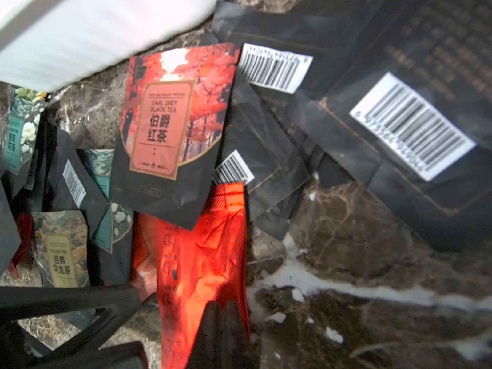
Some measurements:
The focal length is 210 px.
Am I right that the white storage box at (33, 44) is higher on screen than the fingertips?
yes

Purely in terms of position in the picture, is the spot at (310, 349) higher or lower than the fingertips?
lower

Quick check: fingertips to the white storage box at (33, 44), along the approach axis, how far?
7.3 centimetres

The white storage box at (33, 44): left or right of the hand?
left

